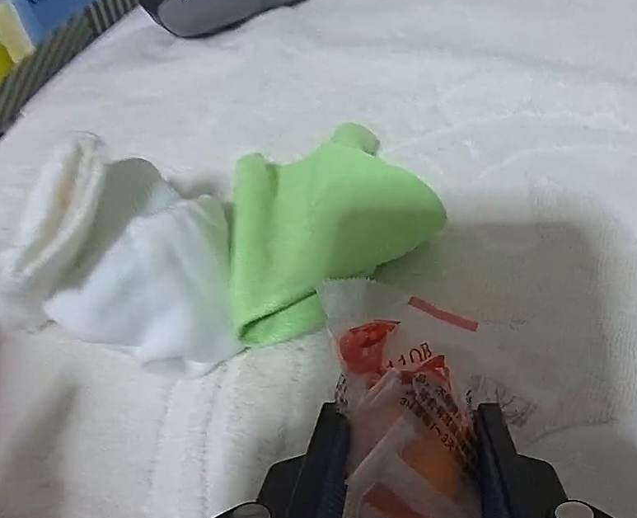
camera to the green cloth at pixel (317, 234) distance pls
In inches, please.
Answer:
6.0
camera to the point at (28, 393) distance pls
In inches, please.
Answer:
6.8
camera to the point at (280, 285) distance pls
In inches, please.
Answer:
5.7
camera to the rolled white towel at pixel (110, 249) distance pls
In inches, please.
Answer:
5.3
camera to the point at (391, 15) distance pls
In inches, please.
Answer:
10.8
camera to the point at (540, 361) distance pls
In inches, please.
Answer:
5.2
which one is more distant the white terry cover at pixel (492, 84) or the point at (387, 445)
Answer:
white terry cover at pixel (492, 84)
Are the camera and the point at (293, 167) separated by more than 5.2 inches?
Answer:
Yes.
